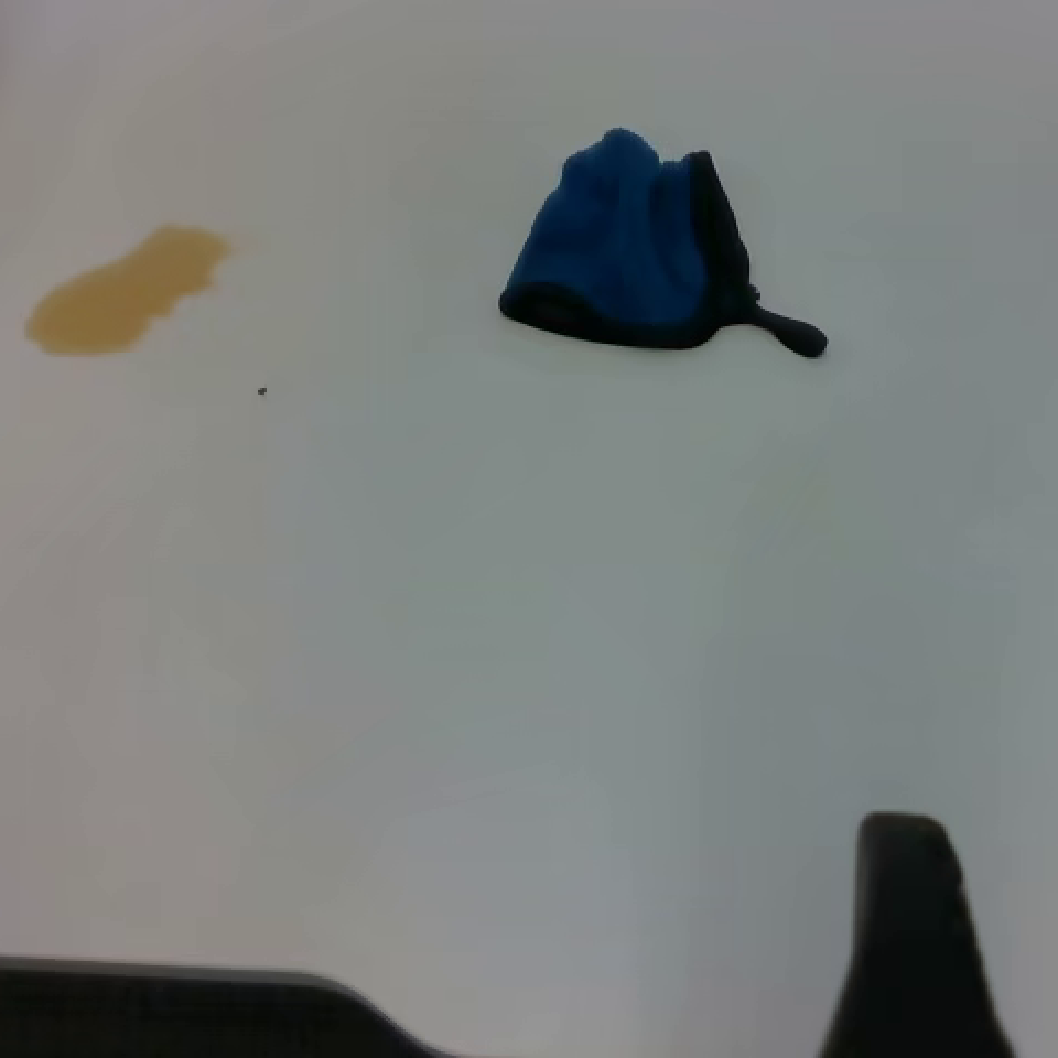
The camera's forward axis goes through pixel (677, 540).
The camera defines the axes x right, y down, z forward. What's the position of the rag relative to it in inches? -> (-1.0, -4.9, 24.3)
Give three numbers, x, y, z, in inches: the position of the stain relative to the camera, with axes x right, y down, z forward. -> (-9.9, -4.5, 24.3)
